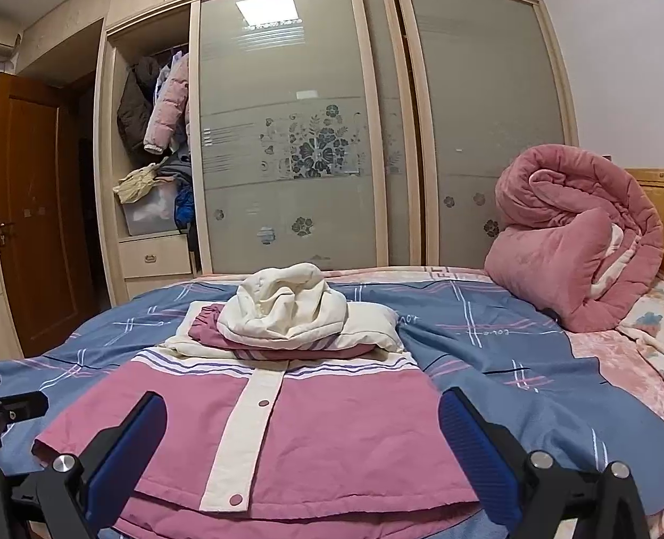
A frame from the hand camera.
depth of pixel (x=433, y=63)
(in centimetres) 124.7 cm.
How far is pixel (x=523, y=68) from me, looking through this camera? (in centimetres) 122.6 cm.
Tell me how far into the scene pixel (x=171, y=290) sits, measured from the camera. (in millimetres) 1067 mm.
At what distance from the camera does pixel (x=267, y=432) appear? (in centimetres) 36.3 cm.
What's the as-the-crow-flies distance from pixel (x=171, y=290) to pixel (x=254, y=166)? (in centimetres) 64.6 cm.
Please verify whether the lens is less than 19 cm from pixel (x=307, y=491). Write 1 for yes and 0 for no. 0
